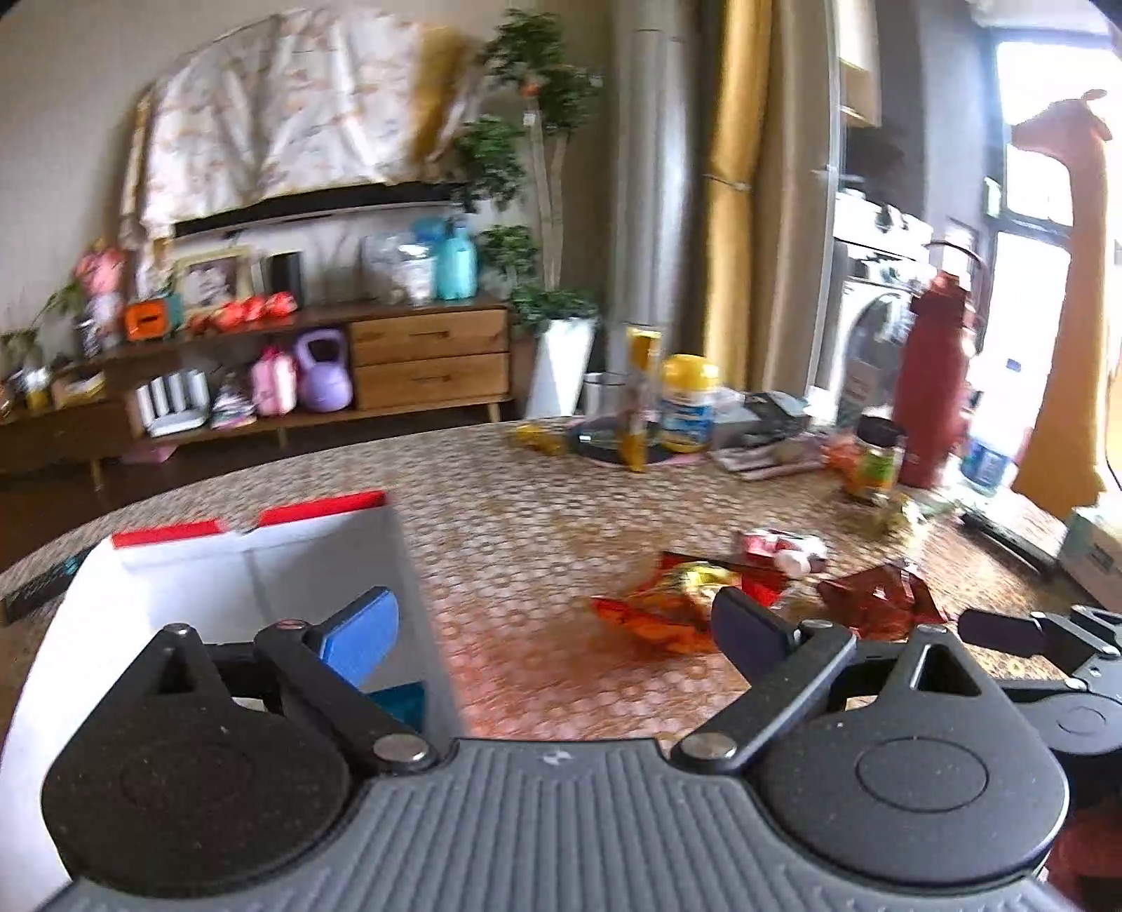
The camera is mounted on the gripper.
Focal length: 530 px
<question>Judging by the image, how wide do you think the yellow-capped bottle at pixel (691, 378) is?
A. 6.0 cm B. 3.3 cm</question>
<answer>A.</answer>
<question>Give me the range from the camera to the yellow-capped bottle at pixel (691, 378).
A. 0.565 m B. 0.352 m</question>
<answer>A.</answer>
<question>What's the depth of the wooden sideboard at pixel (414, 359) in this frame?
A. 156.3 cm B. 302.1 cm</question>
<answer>A.</answer>
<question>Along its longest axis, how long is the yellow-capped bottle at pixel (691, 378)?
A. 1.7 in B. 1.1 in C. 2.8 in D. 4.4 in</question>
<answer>D.</answer>
